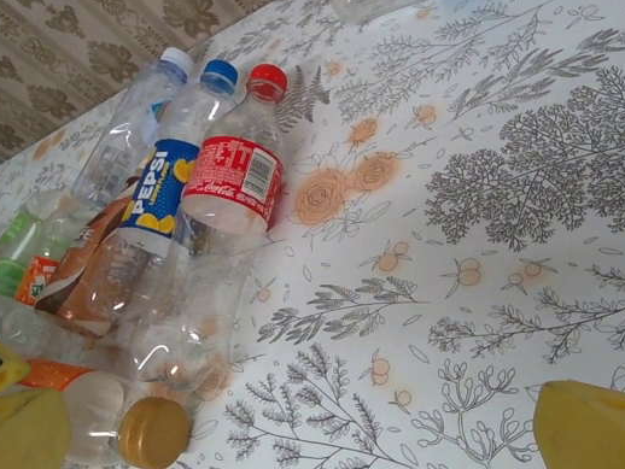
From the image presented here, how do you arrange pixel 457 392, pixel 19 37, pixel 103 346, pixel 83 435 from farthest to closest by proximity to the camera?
pixel 19 37 > pixel 103 346 > pixel 83 435 > pixel 457 392

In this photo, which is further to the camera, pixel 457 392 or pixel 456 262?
pixel 456 262

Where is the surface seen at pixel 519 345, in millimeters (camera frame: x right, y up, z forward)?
(95, -51, 219)

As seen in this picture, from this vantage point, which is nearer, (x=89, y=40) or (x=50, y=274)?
(x=50, y=274)

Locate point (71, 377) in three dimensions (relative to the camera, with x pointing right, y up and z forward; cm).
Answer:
(-15.9, -9.5, 30.5)

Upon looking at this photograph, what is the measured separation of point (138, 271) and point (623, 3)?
0.35 metres

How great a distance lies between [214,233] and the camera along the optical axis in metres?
0.30

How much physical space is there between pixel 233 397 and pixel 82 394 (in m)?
0.10

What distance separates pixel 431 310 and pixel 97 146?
346 millimetres

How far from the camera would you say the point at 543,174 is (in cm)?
25.0

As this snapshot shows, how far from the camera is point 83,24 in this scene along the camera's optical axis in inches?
22.04

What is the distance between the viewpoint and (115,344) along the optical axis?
0.38 m

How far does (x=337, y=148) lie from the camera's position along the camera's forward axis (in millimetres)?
340

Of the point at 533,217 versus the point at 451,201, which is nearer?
the point at 533,217

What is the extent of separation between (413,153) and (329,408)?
16.2 cm

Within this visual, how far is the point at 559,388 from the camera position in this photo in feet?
0.29

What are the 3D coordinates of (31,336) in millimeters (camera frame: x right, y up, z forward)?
(-241, -88, 394)

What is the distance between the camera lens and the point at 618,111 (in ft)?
0.80

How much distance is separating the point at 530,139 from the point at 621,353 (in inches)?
4.77

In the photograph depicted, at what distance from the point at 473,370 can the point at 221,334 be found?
15.9 cm

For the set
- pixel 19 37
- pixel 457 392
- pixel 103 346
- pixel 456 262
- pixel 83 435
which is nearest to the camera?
pixel 457 392

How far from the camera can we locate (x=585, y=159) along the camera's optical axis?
241 mm

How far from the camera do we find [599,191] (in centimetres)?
23.1
